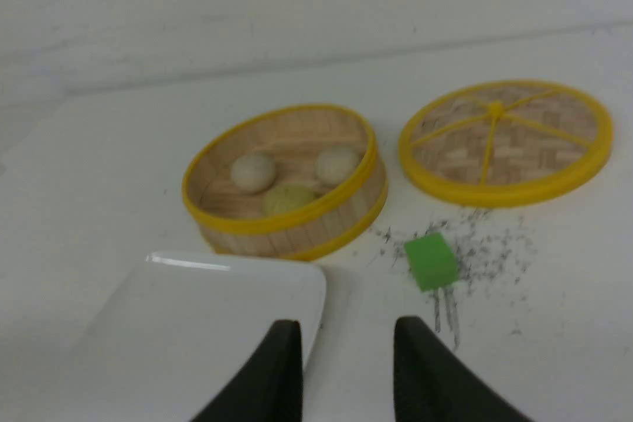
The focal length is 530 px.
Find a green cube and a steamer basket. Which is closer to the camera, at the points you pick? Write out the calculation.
Green cube: at (431, 258), depth ≈ 44.8 cm
Steamer basket: at (504, 144), depth ≈ 54.1 cm
Comparison: 44.8 < 54.1
Closer: green cube
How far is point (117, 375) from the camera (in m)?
0.48
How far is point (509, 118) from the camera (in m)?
0.56
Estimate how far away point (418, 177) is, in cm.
56.4
